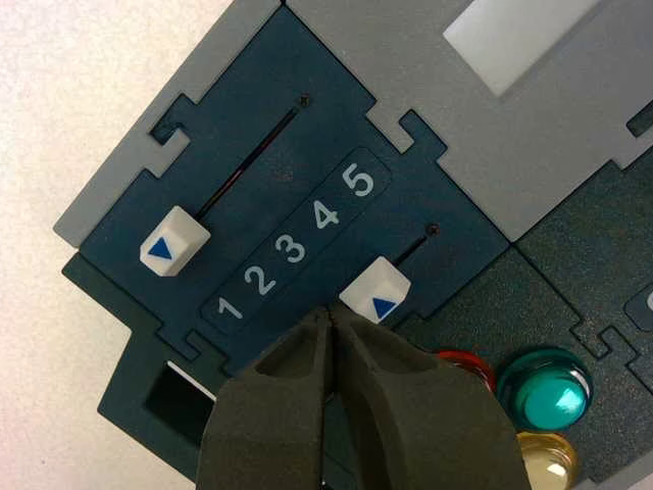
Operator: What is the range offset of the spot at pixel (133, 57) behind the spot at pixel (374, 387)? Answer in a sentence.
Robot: Relative to the spot at pixel (374, 387), the spot at pixel (133, 57) is further back by 11.5 cm.
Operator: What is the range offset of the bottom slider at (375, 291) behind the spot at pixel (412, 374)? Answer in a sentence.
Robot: Relative to the spot at pixel (412, 374), the bottom slider at (375, 291) is further back by 4.5 cm.
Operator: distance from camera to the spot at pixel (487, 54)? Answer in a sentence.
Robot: The distance between the lens and the spot at pixel (487, 54) is 12.7 cm.
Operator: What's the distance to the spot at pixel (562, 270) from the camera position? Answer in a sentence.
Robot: The camera is separated from the spot at pixel (562, 270) by 14.6 cm.
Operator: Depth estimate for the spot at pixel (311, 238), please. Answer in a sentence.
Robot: From the lens, the spot at pixel (311, 238) is about 14.0 cm away.
